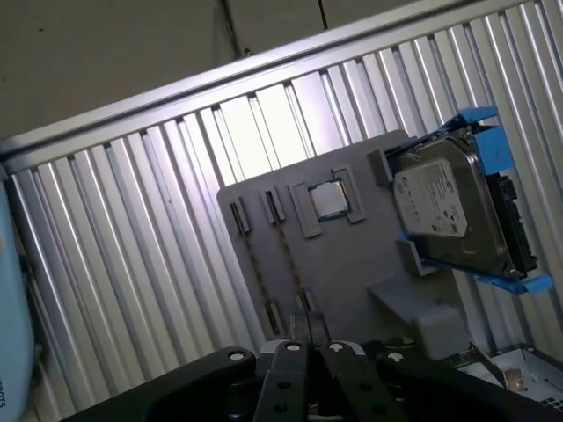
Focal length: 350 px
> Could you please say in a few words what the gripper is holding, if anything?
Nothing that can be clearly seen
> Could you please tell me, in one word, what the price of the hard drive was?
Unknown
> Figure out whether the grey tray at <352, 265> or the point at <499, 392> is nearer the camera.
the point at <499, 392>
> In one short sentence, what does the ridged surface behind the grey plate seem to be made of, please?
It seems to be made of shiny, silvery metal.
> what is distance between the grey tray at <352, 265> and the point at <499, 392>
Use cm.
around 27.3 cm
